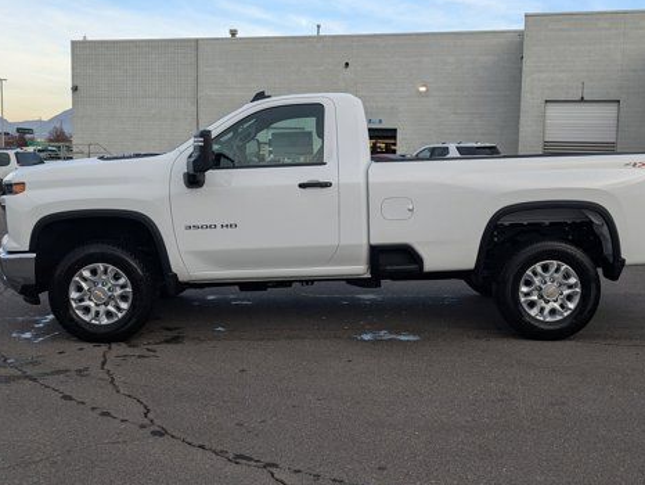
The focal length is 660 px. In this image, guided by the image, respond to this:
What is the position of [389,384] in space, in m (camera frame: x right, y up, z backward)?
(0.48, -1.01, -4.77)

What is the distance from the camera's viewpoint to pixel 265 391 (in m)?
4.67

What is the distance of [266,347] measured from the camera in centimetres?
568

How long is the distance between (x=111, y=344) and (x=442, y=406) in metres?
3.00

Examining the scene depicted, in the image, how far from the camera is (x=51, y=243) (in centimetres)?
596

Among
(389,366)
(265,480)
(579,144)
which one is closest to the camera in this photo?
(265,480)

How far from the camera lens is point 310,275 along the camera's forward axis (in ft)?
18.8

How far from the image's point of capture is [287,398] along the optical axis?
14.9ft

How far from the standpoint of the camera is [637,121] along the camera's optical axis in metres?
28.5

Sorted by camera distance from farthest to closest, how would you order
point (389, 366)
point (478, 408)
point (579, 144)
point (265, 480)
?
point (579, 144) → point (389, 366) → point (478, 408) → point (265, 480)

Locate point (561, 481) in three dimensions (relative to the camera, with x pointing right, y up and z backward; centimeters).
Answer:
(122, -121, -339)

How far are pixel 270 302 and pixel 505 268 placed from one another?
2.71 m

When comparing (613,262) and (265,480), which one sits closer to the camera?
(265,480)

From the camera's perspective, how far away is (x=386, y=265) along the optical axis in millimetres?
5712

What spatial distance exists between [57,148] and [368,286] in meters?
63.2

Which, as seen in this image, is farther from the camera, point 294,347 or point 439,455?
point 294,347

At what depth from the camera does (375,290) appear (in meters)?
7.85

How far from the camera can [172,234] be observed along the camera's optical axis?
564 cm

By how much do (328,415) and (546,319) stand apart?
242 centimetres

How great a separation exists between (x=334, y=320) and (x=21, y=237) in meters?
2.92

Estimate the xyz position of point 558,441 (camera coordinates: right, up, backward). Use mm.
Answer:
(1362, -1143, -3829)

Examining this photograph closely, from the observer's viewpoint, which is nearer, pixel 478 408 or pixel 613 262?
pixel 478 408

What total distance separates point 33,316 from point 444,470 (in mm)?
4890
